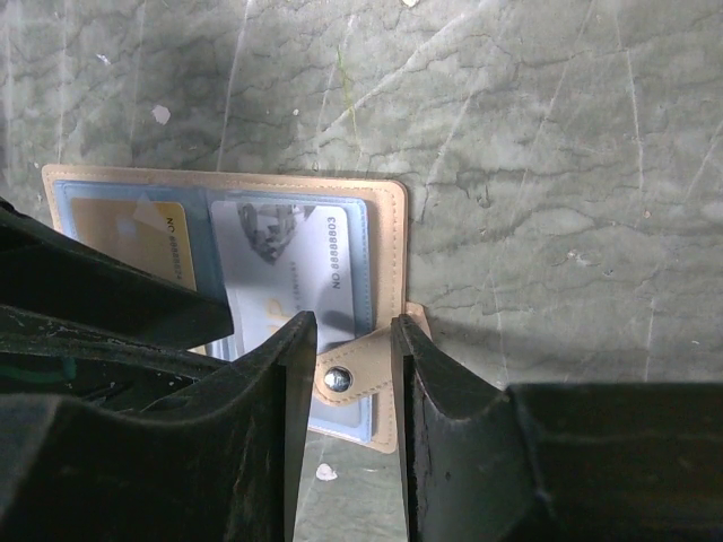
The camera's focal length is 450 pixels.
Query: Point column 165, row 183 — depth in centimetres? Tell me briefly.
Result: Close to 16.8cm.
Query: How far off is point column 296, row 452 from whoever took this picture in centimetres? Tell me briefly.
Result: Around 10.8cm.
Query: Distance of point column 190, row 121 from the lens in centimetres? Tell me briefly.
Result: About 15.8cm.
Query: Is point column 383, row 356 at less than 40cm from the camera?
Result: Yes.
